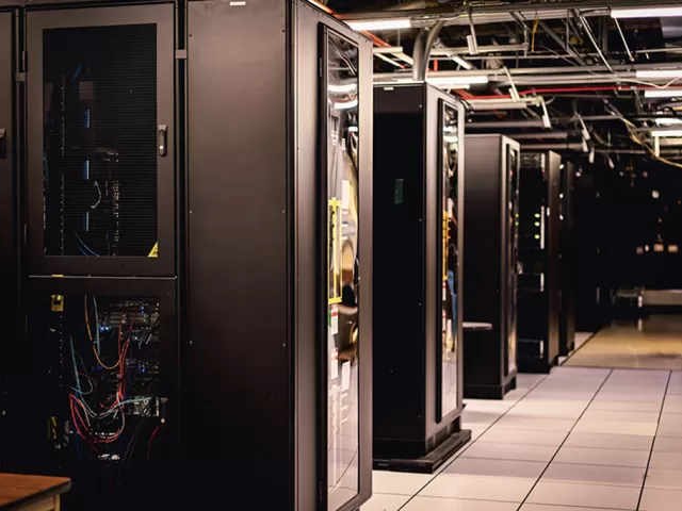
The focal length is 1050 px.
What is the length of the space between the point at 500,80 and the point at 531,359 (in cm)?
313

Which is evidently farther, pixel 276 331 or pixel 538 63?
pixel 538 63

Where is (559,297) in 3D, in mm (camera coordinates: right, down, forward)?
(2580, 496, 12446)

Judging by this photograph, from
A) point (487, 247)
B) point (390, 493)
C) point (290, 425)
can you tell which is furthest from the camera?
point (487, 247)

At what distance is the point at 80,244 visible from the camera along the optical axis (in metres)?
4.48

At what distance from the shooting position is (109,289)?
438 cm

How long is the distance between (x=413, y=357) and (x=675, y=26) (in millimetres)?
4705

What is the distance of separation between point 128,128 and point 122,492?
1.54 metres

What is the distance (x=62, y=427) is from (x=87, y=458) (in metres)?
0.17

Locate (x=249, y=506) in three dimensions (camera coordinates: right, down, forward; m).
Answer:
(-0.37, 1.03, 4.33)

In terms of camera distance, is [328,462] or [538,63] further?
[538,63]

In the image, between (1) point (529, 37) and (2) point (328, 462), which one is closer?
(2) point (328, 462)

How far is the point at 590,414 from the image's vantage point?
8.90 m

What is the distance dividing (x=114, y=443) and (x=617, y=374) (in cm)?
818

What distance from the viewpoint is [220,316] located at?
14.2 feet

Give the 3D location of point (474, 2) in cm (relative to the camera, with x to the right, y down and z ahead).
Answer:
(108, -204, 851)

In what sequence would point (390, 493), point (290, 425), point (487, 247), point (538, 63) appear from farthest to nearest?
point (538, 63) → point (487, 247) → point (390, 493) → point (290, 425)

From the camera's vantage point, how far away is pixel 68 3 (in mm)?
4435

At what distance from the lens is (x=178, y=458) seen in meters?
4.37

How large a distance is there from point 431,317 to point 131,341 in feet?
8.93

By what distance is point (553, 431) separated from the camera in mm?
8054

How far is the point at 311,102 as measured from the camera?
441cm

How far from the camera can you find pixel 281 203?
13.9 feet
